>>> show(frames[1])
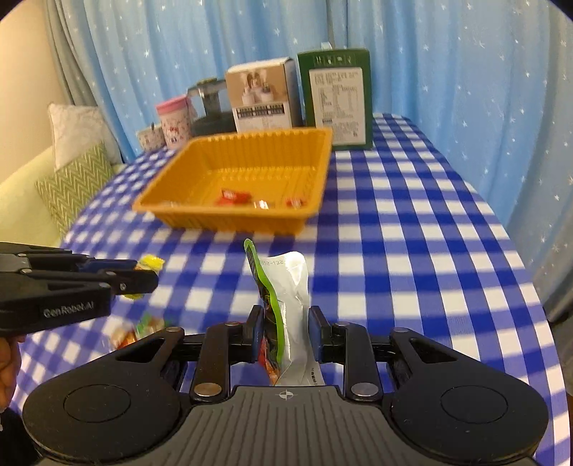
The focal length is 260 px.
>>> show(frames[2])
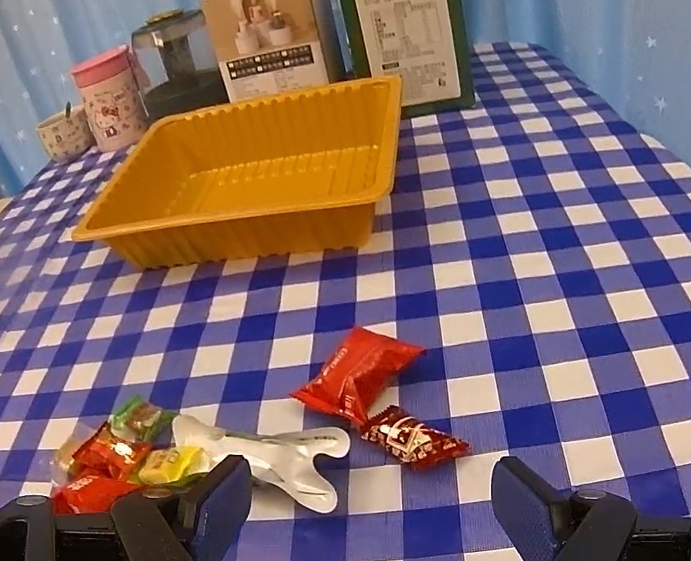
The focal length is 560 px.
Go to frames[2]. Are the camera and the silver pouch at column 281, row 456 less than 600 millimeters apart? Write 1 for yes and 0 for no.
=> 1
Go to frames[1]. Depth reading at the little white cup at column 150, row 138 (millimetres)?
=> about 650 millimeters
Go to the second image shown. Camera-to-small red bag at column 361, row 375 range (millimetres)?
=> about 302 millimeters
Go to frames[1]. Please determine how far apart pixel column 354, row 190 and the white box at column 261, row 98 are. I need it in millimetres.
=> about 302 millimeters
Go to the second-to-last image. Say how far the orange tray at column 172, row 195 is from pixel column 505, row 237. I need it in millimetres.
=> about 511 millimeters
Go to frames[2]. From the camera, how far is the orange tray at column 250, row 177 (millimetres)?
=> about 567 millimeters
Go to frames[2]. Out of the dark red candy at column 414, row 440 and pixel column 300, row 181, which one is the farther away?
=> pixel column 300, row 181
